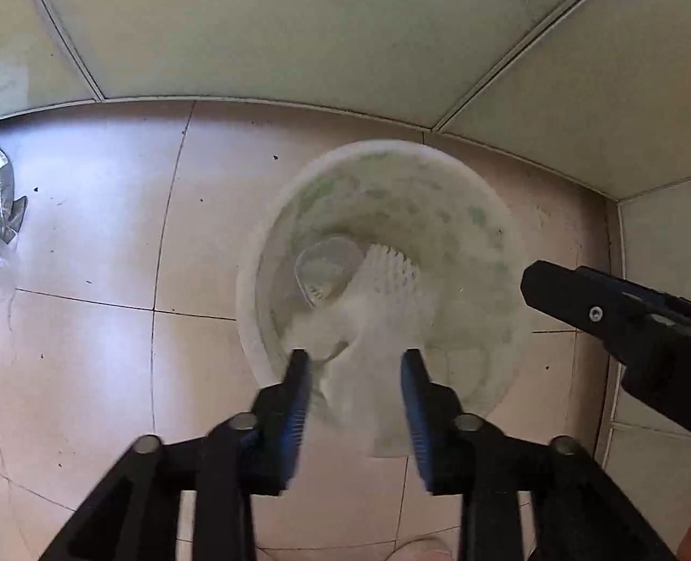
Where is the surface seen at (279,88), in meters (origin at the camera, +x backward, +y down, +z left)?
(-0.257, -0.171, 0.061)

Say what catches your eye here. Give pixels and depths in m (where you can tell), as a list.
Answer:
- white foam net (395, 275)
- round white bin (248, 307): 0.154 m
- clear plastic cup (328, 267)

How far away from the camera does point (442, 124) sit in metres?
0.30

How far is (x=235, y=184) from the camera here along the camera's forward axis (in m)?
0.32

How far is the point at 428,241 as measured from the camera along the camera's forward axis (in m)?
0.25

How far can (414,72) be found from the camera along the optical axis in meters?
0.22

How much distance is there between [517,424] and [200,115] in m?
0.56

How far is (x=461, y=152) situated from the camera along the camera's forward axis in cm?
36.3

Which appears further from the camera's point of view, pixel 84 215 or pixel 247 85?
pixel 84 215

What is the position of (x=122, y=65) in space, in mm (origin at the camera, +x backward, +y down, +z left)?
(-194, -186, 197)

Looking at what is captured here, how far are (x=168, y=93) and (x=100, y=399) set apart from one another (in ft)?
1.06

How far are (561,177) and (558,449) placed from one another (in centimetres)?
42.3

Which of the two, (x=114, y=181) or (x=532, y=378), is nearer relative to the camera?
(x=114, y=181)

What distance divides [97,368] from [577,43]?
51.6 cm

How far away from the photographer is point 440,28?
0.17 m

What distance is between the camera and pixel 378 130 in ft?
1.16

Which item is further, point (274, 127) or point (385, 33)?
point (274, 127)

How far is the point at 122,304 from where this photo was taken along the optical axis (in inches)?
11.26
